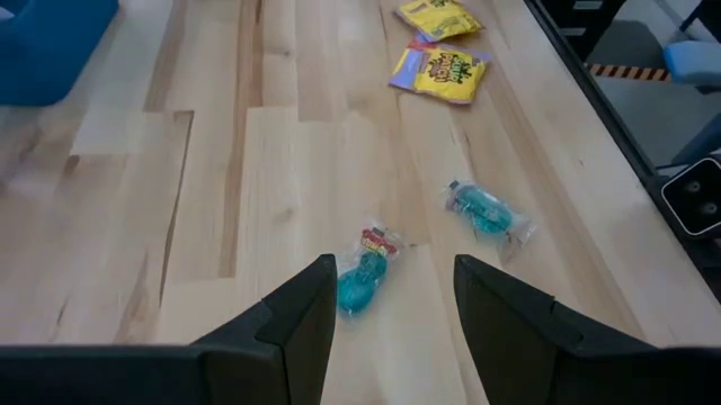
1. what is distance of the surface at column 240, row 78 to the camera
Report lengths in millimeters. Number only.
335
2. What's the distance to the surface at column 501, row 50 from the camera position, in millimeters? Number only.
382
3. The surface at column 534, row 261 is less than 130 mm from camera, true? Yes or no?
No.
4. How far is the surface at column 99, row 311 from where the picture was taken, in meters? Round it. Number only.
0.22
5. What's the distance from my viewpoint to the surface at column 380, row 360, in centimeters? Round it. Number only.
21
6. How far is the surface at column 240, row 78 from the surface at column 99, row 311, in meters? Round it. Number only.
0.22
